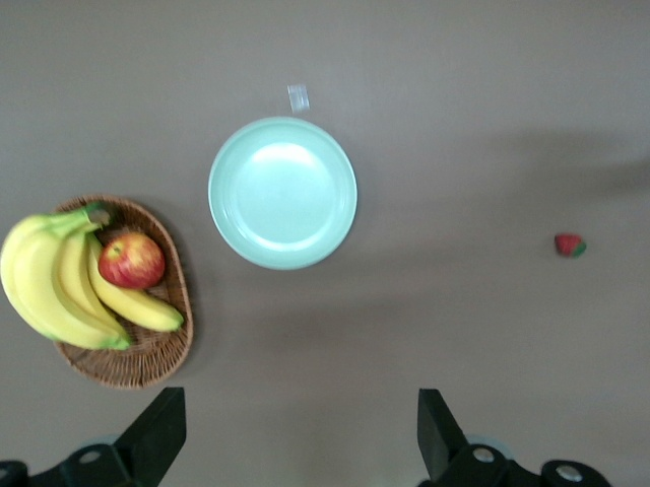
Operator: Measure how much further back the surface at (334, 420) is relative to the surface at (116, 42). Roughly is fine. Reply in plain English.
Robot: It's 0.10 m farther away.
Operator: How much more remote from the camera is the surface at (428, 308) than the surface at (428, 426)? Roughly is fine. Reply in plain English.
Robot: 0.44 m more distance.
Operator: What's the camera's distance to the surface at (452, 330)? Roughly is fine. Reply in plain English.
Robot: Depth: 0.58 m.
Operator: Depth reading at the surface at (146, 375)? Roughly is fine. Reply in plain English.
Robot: That's 0.57 m.
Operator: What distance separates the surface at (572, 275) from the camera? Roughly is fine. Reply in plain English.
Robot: About 0.57 m.
